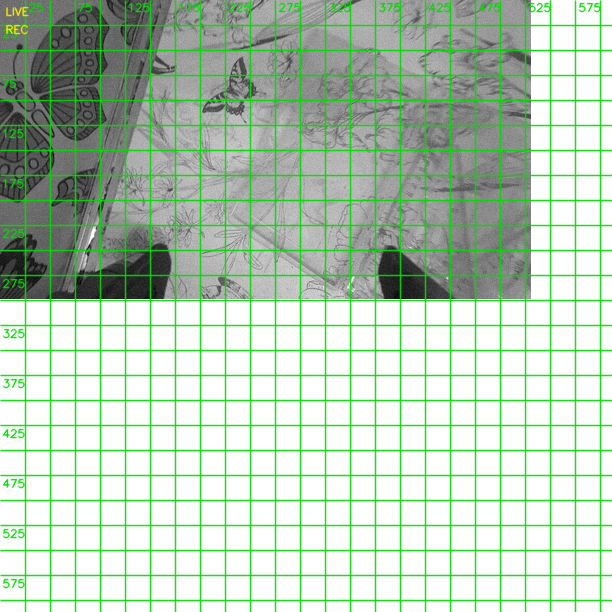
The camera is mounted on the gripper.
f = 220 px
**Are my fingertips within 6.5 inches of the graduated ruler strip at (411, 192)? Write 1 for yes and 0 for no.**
0

